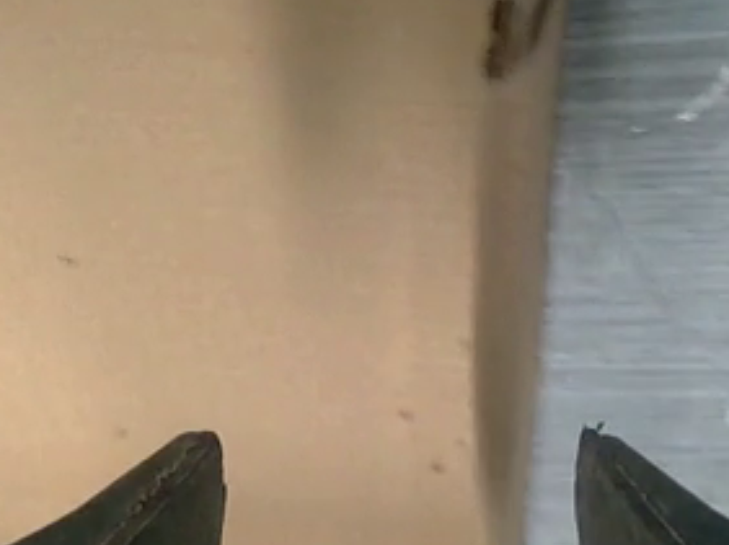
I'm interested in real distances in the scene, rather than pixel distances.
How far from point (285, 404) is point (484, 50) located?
9.2 cm

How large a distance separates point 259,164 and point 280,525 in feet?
0.310

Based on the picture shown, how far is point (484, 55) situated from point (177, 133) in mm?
61

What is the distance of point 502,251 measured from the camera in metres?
0.194

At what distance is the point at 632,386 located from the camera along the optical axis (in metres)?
0.204

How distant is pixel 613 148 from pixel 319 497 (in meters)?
0.109

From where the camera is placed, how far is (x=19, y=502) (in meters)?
0.258

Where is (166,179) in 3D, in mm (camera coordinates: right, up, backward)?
(-39, 18, -203)

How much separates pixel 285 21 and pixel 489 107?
0.128 feet

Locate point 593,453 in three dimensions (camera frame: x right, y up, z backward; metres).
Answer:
(0.030, -0.024, -0.132)

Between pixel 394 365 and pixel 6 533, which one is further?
pixel 6 533

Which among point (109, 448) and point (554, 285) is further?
point (109, 448)

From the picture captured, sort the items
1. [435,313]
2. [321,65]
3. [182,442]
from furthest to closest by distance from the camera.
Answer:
[435,313] → [321,65] → [182,442]

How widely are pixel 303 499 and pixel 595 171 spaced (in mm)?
106

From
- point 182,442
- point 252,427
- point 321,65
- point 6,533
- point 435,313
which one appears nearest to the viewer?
point 182,442

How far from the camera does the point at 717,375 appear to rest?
19.9 cm

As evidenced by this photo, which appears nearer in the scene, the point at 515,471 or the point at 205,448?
the point at 205,448

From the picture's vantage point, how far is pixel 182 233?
0.208 metres

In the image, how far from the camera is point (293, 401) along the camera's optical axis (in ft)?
0.736

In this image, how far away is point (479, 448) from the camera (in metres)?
0.217

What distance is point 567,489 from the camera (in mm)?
221

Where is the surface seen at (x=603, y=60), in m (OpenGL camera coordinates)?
(0.041, 0.036, -0.174)

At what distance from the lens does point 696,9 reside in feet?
0.544
